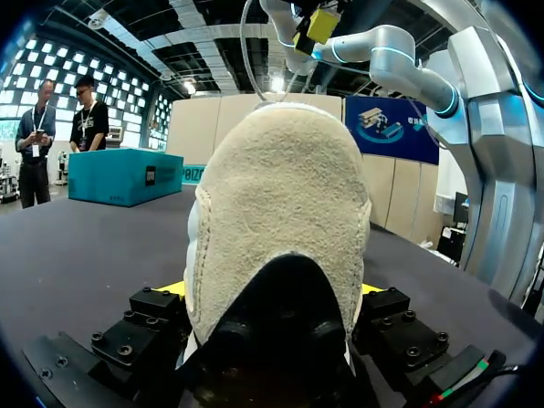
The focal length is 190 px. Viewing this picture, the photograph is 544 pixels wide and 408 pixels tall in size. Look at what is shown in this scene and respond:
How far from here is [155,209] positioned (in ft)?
1.278

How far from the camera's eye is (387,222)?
2210 mm

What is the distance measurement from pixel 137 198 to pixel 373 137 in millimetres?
1971

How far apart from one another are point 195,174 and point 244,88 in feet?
22.030

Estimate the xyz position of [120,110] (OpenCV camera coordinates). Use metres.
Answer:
(-5.122, -3.188, 4.474)

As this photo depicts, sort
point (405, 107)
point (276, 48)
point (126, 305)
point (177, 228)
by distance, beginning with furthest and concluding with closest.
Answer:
point (276, 48)
point (405, 107)
point (177, 228)
point (126, 305)

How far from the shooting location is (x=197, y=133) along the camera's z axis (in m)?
2.381

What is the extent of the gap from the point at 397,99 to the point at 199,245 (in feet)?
7.248

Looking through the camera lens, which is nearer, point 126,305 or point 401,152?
point 126,305

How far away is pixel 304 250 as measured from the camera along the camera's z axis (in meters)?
0.053

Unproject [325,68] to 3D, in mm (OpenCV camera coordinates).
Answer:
(1852, -4688, 5314)

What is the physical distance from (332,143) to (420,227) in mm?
2944

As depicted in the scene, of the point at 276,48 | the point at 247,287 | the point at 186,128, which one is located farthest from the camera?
the point at 276,48

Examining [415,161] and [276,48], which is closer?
[415,161]

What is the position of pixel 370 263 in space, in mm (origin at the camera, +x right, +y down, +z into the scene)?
(134, 80, 230)

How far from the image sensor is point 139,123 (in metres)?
5.427

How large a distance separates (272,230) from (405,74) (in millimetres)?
514

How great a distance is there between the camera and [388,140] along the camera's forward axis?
1.591m

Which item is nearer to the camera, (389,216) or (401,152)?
(401,152)

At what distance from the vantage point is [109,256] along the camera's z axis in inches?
6.19

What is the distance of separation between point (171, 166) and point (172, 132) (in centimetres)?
229.1

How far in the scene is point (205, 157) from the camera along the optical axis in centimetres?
243.7

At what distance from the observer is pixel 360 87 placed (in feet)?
18.098
